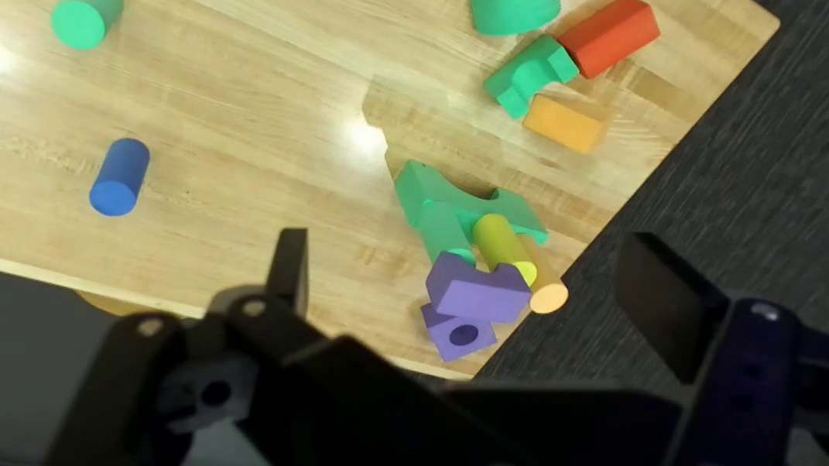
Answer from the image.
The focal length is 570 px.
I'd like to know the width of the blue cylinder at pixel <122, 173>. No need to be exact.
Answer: 37 mm
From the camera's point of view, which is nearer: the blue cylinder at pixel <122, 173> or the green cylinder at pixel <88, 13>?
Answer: The green cylinder
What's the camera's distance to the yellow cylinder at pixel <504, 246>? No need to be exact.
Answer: 528 mm
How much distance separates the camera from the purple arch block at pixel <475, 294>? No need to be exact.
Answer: 466 mm
